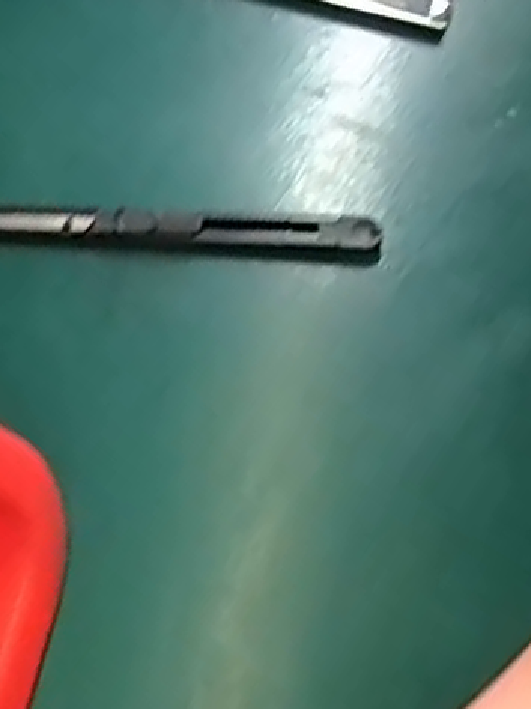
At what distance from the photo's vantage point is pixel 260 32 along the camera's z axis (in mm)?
349

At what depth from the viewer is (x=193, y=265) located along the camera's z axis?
1.029ft

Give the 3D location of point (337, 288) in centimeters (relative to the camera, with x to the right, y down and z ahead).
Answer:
(2.1, -2.0, 30.7)

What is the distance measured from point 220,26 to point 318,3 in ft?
0.114

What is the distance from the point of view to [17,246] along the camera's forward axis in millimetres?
318

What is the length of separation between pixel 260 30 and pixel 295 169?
0.051 metres

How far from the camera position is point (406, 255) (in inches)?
12.19

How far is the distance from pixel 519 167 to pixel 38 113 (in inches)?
6.41

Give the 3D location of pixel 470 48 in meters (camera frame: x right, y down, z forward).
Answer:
(0.069, -0.102, 0.338)

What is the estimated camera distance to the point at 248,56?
35.1 cm

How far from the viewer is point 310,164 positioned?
34.2cm

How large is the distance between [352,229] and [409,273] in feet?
0.071

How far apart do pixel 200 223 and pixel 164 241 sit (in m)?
0.012

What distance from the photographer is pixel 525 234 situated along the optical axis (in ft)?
1.022

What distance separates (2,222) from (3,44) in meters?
0.076

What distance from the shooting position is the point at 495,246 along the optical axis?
0.311 meters

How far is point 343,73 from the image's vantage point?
34.2 centimetres

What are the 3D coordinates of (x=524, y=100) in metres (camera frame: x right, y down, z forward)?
(0.084, -0.083, 0.329)
